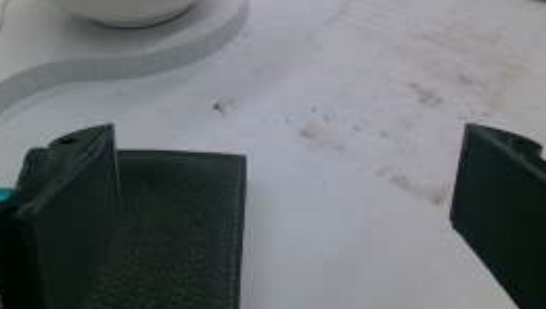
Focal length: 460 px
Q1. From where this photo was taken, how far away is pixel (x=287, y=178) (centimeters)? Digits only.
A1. 21.6

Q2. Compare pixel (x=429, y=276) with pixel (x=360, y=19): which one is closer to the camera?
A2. pixel (x=429, y=276)

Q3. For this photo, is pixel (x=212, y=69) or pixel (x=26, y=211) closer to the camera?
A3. pixel (x=26, y=211)

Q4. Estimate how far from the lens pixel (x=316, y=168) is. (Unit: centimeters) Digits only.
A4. 22.2

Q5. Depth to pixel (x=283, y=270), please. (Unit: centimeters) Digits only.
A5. 18.2

